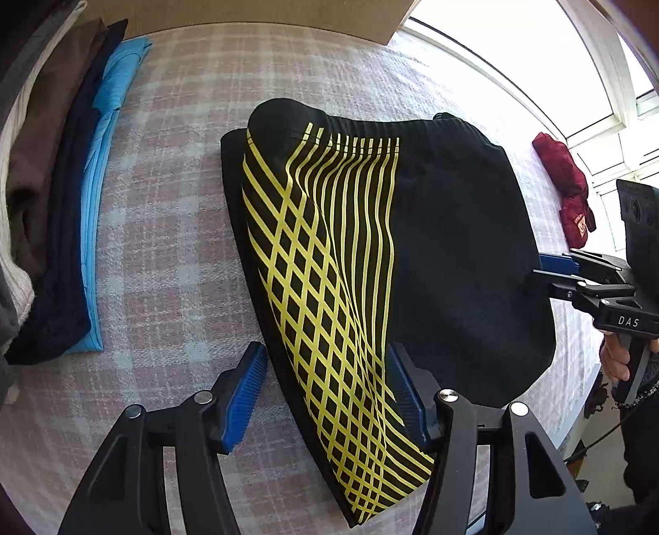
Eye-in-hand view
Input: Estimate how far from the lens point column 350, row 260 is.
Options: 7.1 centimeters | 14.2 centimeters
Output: 14.2 centimeters
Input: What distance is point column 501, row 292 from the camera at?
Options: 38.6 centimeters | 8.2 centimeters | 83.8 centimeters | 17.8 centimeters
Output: 17.8 centimeters
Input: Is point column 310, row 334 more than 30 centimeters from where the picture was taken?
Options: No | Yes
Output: No
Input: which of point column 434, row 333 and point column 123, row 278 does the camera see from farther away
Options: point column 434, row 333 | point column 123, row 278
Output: point column 434, row 333
